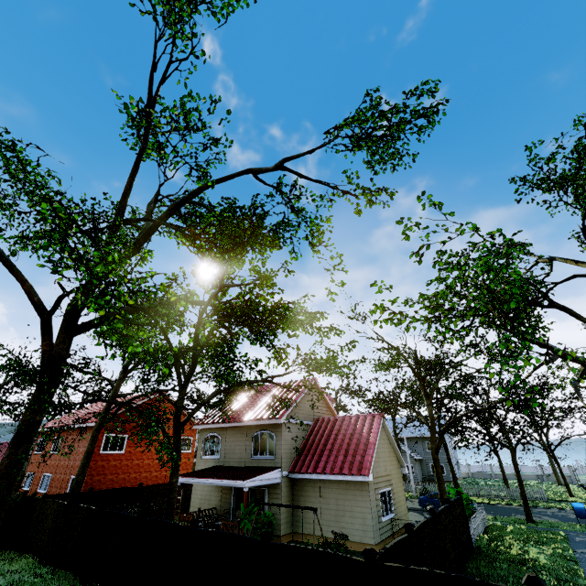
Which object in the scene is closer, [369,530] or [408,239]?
[408,239]

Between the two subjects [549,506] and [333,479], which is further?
[549,506]

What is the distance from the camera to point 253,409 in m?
21.5

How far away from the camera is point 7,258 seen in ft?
38.7

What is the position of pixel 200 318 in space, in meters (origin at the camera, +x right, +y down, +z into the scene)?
(-4.29, 1.16, 13.52)

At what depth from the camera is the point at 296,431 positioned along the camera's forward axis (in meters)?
19.9

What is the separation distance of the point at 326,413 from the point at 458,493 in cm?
1032

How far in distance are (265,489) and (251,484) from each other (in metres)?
2.88

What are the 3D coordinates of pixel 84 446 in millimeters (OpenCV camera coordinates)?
(-17529, 12906, 24656)

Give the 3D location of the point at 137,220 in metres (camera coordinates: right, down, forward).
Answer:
(-8.35, -3.91, 15.76)

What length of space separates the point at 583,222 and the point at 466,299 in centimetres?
705

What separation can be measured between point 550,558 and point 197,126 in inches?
977

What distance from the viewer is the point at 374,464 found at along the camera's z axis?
17.1 m

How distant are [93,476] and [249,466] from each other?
13.9 metres

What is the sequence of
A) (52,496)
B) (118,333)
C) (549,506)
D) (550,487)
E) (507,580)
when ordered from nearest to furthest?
1. (118,333)
2. (507,580)
3. (52,496)
4. (549,506)
5. (550,487)

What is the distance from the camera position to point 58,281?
33.2 feet

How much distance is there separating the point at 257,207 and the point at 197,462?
2089 centimetres

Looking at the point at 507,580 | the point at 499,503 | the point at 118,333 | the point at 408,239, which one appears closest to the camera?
the point at 408,239

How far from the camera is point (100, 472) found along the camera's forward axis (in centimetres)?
2358

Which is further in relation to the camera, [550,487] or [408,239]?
[550,487]

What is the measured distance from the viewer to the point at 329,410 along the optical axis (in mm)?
24219

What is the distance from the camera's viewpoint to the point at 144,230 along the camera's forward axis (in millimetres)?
17359

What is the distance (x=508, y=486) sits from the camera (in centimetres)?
3409
